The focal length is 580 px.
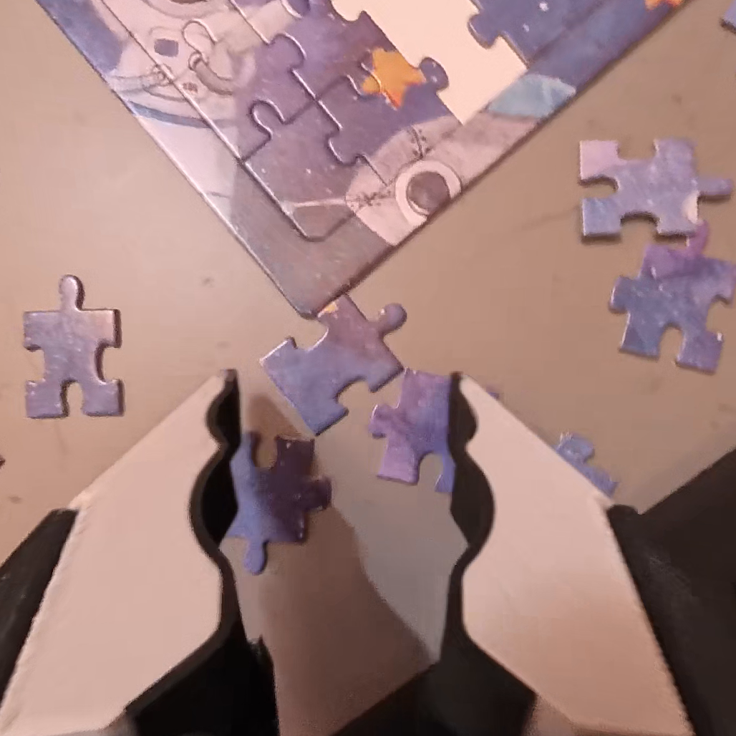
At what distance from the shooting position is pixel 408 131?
174 mm

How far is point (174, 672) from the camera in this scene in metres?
0.063

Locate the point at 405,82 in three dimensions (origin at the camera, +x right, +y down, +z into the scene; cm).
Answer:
(1.0, -7.9, 17.6)

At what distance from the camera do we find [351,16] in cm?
18.0

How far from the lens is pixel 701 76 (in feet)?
0.579

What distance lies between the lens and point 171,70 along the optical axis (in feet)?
0.578

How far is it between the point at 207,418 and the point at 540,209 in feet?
0.375

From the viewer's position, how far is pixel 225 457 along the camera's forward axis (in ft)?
0.330

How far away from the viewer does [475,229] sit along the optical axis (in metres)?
0.172

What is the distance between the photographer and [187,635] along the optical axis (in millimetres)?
67

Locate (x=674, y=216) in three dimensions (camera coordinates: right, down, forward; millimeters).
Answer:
(85, -40, 169)

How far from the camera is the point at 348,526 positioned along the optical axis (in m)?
0.161

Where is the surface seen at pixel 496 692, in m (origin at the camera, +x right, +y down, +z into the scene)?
(0.015, 0.039, 0.066)
